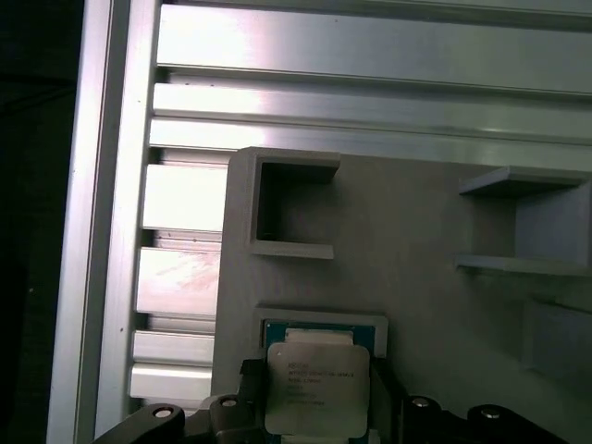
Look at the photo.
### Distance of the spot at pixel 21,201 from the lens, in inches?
about 39.5 inches

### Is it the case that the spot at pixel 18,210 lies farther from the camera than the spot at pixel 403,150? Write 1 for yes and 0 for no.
1

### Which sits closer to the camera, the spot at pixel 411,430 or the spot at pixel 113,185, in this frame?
the spot at pixel 411,430

